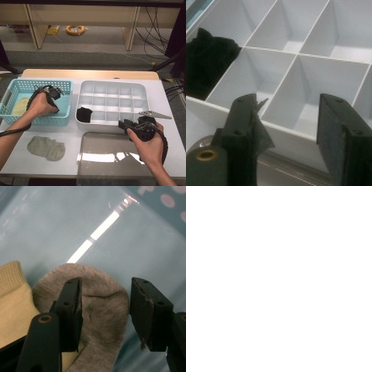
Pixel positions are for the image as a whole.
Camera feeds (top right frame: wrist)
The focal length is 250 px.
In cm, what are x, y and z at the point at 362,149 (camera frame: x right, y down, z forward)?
(2.4, 1.7, 7.5)

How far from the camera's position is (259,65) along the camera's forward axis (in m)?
0.260

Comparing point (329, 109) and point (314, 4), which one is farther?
point (314, 4)

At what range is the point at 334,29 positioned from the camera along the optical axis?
27.3cm

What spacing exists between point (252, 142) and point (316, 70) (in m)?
0.154

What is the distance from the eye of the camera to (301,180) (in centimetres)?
19.9

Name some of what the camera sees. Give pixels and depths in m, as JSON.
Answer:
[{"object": "black sock", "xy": [206, 62], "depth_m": 0.228}]

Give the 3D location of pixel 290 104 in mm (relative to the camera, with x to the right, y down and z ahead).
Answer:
(10, 10, 225)

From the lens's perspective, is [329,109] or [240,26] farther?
[240,26]

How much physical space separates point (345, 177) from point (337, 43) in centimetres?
22.9

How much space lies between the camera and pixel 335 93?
238 millimetres

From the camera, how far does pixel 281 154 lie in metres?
0.210

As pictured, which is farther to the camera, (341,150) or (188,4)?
(188,4)

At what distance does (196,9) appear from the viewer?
0.297m

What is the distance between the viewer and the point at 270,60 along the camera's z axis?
24.4 centimetres

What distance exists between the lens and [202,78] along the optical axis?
0.243 meters

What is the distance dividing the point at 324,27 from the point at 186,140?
18.9 cm

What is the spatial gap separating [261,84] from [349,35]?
110mm
